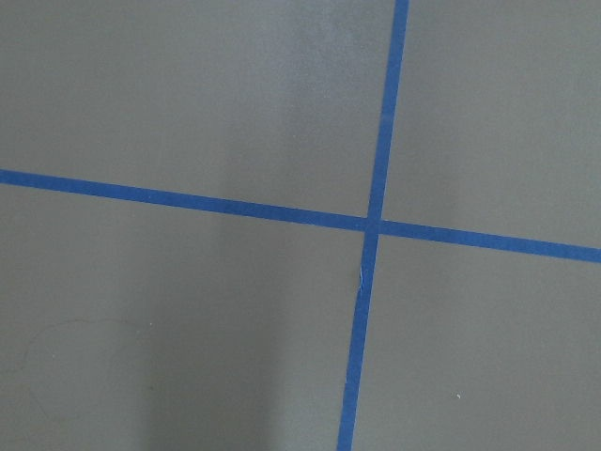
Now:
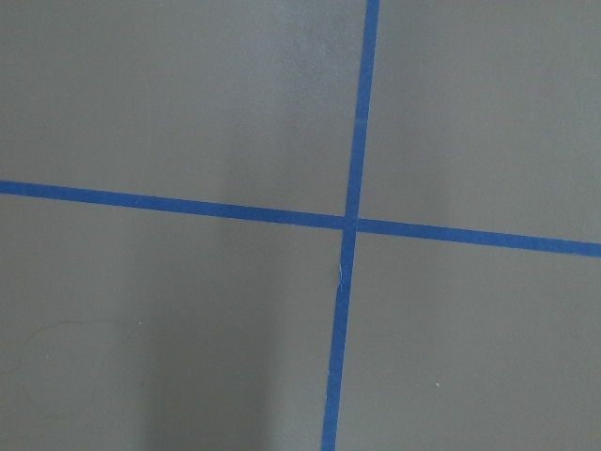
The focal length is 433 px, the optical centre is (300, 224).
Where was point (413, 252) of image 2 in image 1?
[438, 257]
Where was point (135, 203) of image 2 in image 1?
[147, 198]
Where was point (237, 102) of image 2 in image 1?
[256, 94]
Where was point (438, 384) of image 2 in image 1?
[459, 395]
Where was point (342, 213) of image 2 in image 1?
[364, 214]
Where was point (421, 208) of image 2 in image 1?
[447, 211]
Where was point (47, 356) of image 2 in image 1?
[53, 355]
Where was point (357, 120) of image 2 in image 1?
[383, 116]
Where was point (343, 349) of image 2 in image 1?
[361, 356]
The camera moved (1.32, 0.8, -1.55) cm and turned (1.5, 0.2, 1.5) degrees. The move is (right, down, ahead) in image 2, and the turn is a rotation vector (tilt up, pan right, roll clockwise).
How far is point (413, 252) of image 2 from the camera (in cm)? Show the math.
Match in image 1: (438, 257)
Lens distortion: small
With the camera's turn undone = (438, 257) rotated by (-1.5, -0.2, -1.5) degrees = (438, 265)
Parallax in x = 438 - 413 = 25 px
Pixels from centre = 438 - 300 = 138 px
Depth = (focal length * move right - pixels from centre * move ahead) / parallax = (433 * 1.32 - 138 * (-1.55)) / 25 = (571.56 - (-213.9)) / 25 = 785.46 / 25 = 31.4 cm
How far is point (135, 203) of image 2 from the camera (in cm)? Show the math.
Match in image 1: (147, 198)
Lens distortion: small
With the camera's turn undone = (147, 198) rotated by (-1.5, -0.2, -1.5) degrees = (145, 213)
Parallax in x = 145 - 135 = 10 px
Pixels from centre = 145 - 300 = -155 px
Depth = (focal length * move right - pixels from centre * move ahead) / parallax = (433 * 1.32 - (-155) * (-1.55)) / 10 = (571.56 - 240.25) / 10 = 331.31 / 10 = 33.1 cm
